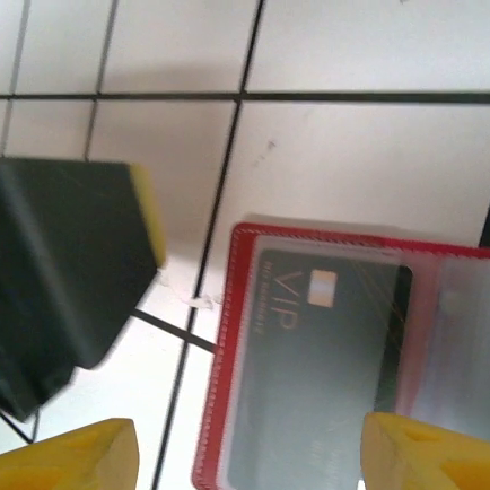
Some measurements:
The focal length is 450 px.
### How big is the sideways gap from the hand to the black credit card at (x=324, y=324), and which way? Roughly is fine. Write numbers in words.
Right: one inch.

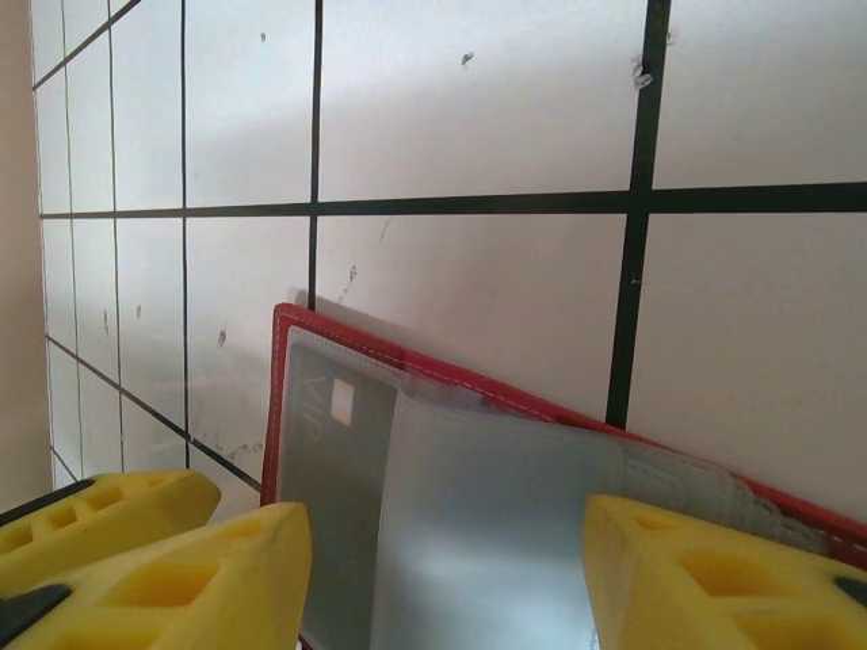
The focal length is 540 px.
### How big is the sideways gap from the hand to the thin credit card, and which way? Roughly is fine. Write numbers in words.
Left: one inch.

